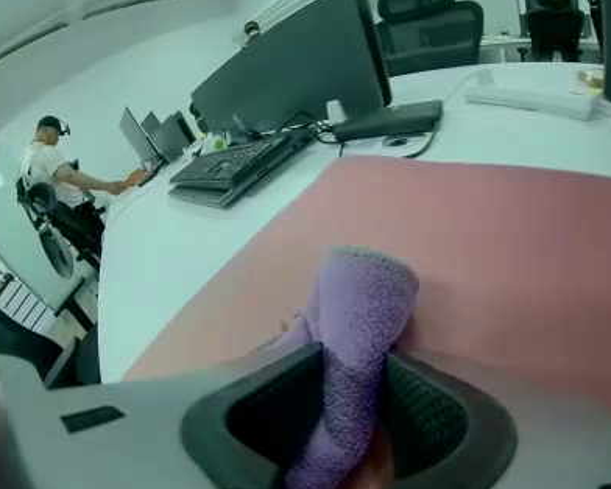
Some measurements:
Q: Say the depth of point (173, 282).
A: 28.4 centimeters.
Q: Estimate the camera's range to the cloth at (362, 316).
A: 9.4 centimeters.
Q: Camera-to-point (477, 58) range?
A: 57.7 centimeters.
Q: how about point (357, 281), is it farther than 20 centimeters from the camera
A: No.
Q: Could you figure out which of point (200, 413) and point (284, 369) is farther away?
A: Point (284, 369).
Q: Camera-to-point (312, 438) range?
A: 8.8 centimeters.
